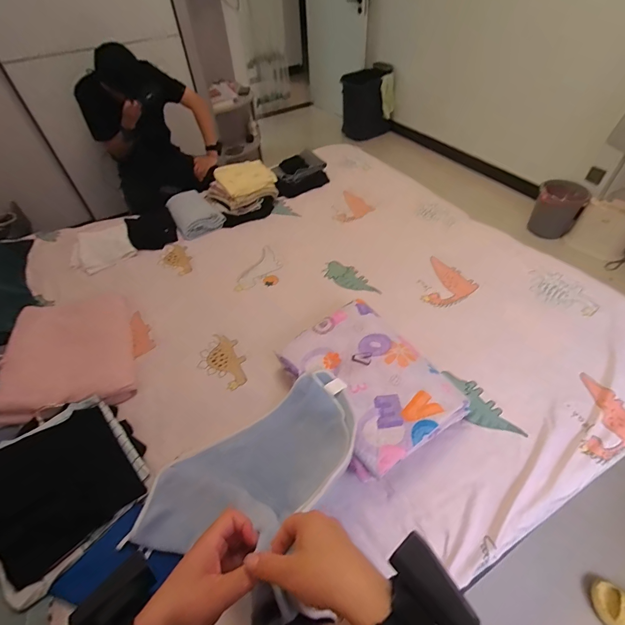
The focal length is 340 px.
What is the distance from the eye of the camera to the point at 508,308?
116.8 cm

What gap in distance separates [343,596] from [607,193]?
8.482ft

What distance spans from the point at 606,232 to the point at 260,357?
88.61 inches

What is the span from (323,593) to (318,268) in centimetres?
113.8

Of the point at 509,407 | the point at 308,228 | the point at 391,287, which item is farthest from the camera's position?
the point at 308,228

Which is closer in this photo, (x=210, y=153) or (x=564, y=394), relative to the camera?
(x=564, y=394)

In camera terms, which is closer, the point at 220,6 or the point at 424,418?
the point at 424,418

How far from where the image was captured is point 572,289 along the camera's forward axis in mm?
1188

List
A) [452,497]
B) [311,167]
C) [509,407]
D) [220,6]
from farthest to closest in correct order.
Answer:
1. [220,6]
2. [311,167]
3. [509,407]
4. [452,497]

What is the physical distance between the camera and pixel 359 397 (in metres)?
0.892

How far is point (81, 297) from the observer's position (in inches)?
52.74

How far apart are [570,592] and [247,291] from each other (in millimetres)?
1435

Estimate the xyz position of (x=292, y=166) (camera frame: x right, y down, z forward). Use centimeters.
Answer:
(-10.1, -72.5, 170.5)

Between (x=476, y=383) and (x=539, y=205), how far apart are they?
6.054ft

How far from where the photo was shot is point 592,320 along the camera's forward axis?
1.097 m

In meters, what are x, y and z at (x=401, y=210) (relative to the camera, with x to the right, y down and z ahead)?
(0.419, -0.481, 1.613)

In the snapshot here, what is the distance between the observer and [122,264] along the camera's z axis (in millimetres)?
1421

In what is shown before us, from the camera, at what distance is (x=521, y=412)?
3.054ft

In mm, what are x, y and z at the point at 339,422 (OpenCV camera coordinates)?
(67, 273, 849)

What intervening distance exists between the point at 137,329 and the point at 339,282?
0.741 meters

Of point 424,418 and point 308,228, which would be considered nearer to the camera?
point 424,418

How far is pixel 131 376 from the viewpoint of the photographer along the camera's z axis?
1049 millimetres

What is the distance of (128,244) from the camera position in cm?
145.4
